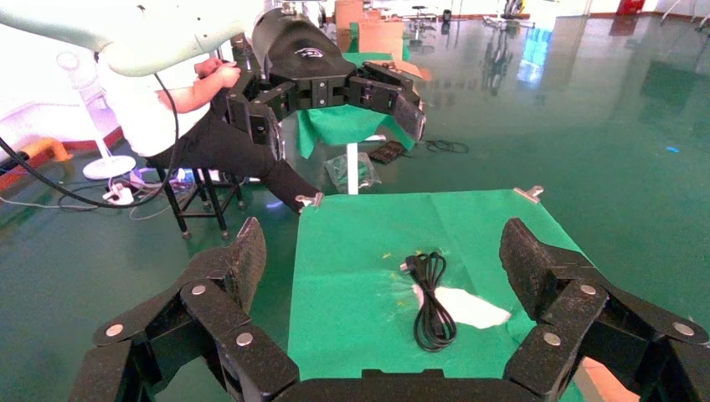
1. From the camera, how far is pixel (203, 167) in meters?
approximately 1.60 m
2. From the camera, how far is pixel (325, 117) in meters?
approximately 1.78 m
3. From the camera, how far is pixel (62, 360) in meters?
approximately 1.36 m
4. From the camera, how far is pixel (583, 33) in meters?
approximately 5.47 m
5. From the camera, how far is pixel (177, 182) in meters?
approximately 2.21 m
